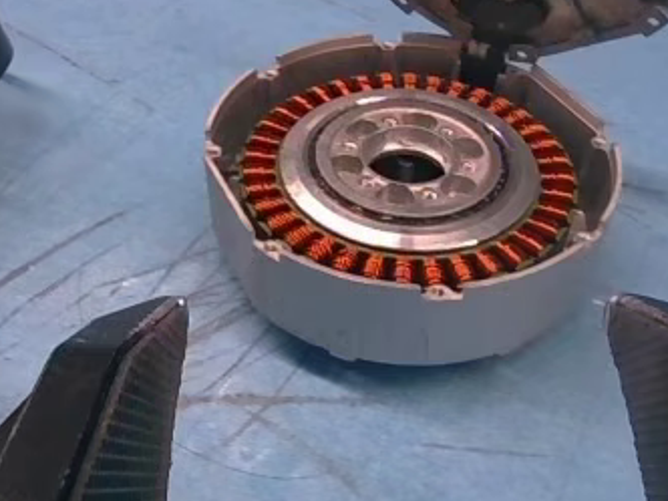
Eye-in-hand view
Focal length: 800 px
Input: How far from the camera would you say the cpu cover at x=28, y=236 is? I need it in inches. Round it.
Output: Not in this picture.
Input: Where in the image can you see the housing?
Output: x=415, y=202
